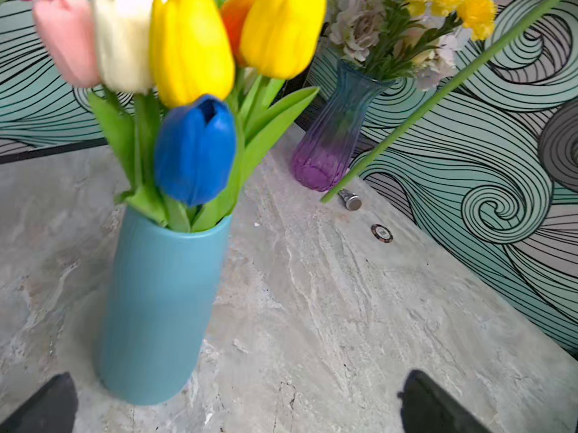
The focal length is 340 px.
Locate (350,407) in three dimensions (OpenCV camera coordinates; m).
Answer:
(0.066, 0.203, 0.427)

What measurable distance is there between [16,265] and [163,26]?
1.267ft

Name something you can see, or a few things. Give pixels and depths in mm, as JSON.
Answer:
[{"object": "blue vase", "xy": [157, 305], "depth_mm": 242}]

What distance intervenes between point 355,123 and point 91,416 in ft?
1.752

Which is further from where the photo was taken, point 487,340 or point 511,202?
point 511,202

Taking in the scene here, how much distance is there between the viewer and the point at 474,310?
0.627 meters

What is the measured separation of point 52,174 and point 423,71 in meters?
0.581

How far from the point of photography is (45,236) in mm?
402

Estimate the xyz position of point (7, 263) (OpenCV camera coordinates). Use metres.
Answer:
(-0.328, 0.052, 0.361)

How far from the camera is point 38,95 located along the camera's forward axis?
46.1 cm

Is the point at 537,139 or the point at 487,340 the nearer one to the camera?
the point at 487,340

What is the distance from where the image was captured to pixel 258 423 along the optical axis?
14.68 inches

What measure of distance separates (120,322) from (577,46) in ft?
2.345

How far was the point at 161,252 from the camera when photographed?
0.212 metres

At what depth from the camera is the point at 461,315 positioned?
0.608m

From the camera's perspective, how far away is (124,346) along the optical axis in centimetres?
27.9

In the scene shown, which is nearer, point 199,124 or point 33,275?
point 199,124

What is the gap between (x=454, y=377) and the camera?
0.518 metres
